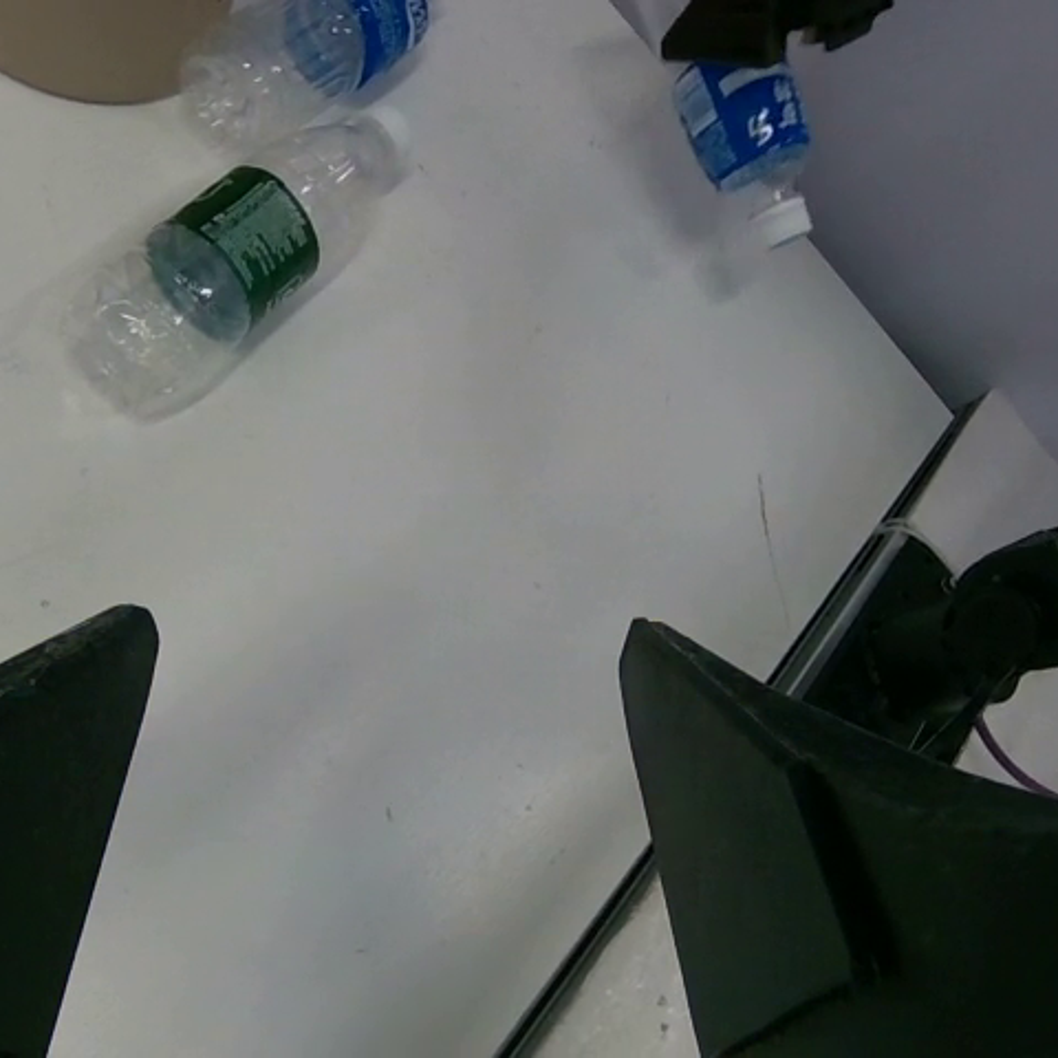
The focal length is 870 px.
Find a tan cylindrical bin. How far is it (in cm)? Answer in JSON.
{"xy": [78, 49], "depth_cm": 42.4}
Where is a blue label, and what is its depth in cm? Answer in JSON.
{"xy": [739, 111], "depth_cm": 48.4}
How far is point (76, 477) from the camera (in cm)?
39.2
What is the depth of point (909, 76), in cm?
59.6
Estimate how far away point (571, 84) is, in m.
0.614
